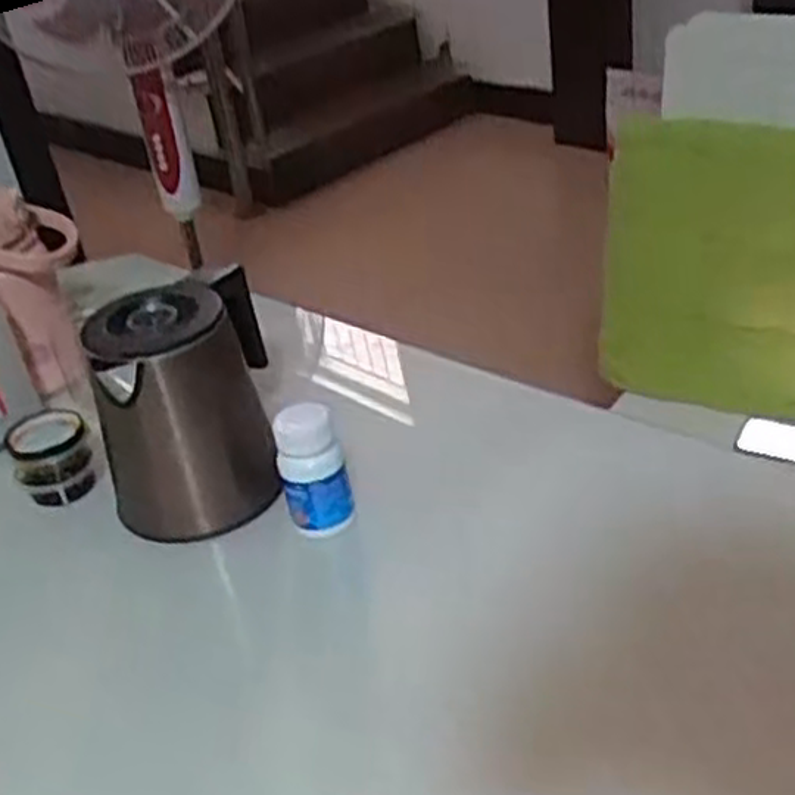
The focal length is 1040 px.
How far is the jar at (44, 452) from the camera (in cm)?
93.5
